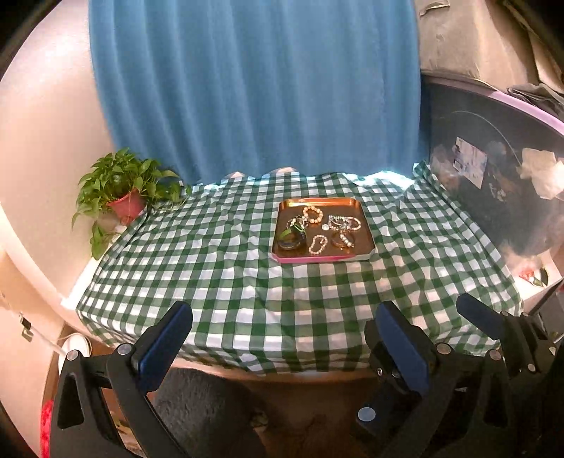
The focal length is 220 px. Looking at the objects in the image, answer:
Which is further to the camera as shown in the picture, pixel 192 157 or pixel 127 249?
pixel 192 157

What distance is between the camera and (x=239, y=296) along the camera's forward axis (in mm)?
448

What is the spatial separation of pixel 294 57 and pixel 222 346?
79.3 cm

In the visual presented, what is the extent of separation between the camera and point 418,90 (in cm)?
48.1

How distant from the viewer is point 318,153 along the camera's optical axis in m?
0.728

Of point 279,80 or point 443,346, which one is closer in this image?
point 443,346

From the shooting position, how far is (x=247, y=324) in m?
0.395

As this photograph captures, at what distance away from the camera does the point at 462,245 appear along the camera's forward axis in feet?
1.463

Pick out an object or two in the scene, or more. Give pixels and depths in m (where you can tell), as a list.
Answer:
- blue curtain (253, 88): 0.604 m
- dark round tub (493, 169)
- potted plant (123, 190): 0.637 m
- green-checked tablecloth (246, 282): 0.469 m
- beaded chain (318, 244)
- dark green bangle (290, 239)

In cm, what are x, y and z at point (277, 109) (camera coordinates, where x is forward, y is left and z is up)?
(67.1, 1.8, 45.5)

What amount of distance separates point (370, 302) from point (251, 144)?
2.132ft

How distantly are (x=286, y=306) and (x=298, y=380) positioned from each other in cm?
52.0

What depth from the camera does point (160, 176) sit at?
0.684 m

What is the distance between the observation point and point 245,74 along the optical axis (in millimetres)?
559

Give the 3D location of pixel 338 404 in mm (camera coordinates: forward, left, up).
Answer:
(619, -212, -627)

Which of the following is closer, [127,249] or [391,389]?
[391,389]

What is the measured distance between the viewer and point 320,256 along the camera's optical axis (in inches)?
20.12

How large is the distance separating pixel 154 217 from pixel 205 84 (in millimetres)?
541
